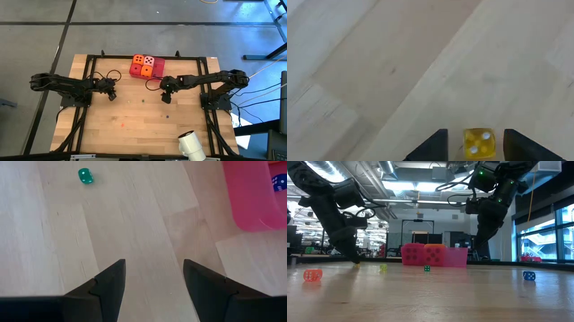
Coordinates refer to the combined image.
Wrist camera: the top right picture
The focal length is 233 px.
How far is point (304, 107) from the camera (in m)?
0.12
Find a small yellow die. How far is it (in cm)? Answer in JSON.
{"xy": [478, 144], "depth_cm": 11.3}
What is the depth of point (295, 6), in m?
0.13
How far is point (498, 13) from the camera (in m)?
0.14
